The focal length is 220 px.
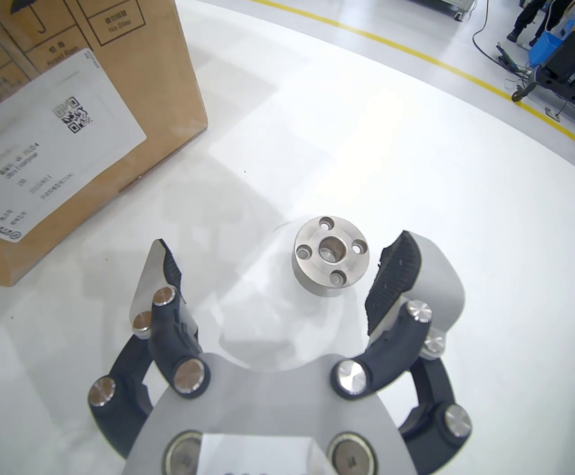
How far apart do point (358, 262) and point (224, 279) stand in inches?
4.25

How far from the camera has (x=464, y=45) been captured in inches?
62.31

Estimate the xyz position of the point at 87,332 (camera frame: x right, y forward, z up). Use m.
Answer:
(-0.150, 0.164, -0.080)

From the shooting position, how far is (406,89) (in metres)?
0.269

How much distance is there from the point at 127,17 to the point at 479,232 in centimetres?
33.4

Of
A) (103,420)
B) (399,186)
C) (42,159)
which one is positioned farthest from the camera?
(399,186)

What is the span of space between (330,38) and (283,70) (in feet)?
5.755

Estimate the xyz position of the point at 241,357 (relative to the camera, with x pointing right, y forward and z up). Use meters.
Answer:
(-0.027, 0.159, -0.094)

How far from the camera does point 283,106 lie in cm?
25.6

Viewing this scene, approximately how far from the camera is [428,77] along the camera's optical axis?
133.2cm

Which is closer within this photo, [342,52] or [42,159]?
[42,159]

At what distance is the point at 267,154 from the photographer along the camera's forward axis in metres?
0.229

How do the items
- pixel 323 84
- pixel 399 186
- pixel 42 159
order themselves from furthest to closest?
pixel 323 84 → pixel 399 186 → pixel 42 159

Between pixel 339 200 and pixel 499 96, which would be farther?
pixel 499 96

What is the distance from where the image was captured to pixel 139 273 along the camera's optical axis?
18.3cm

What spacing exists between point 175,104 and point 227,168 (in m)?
0.073

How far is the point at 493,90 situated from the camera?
1323 mm

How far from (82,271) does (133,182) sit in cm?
9.2

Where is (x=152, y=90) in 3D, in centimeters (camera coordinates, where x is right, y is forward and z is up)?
(-10.1, 17.0, 11.6)

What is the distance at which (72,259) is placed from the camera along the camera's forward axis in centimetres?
18.6

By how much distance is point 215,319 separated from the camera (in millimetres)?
169

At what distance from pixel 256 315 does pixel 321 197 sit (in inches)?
4.83

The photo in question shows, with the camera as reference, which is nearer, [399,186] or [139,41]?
[139,41]
